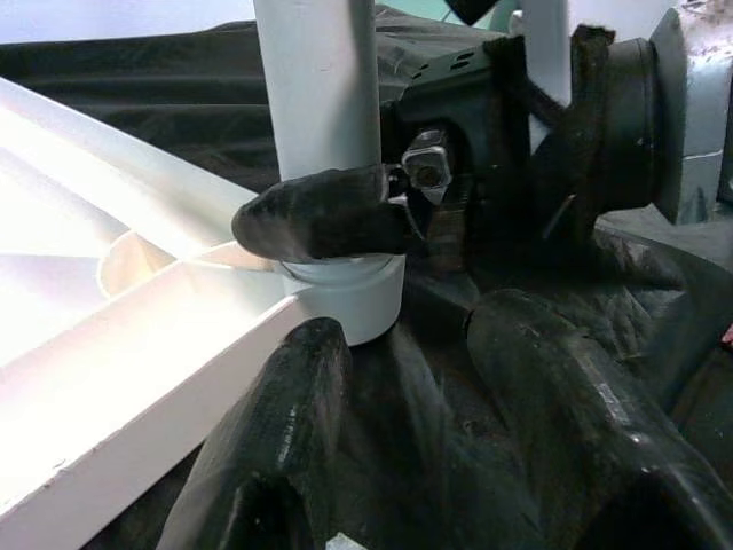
Query: Please report the distance between the lens and the surface at [85, 520]. [centimeters]
Result: 11
Query: Let me check the distance from the surface at [135, 228] to the surface at [207, 197]. [centimeters]
Result: 3
Query: Estimate how far from the lens the surface at [379, 133] is. [centimeters]
Result: 14
Query: camera distance: the surface at [135, 228] less than the surface at [684, 190]?
Result: Nope.
Query: depth from camera for the surface at [207, 197]
[centimeters]
Result: 19
Query: From this vantage point, how far off is the surface at [409, 53] (centimeters)?
Result: 40
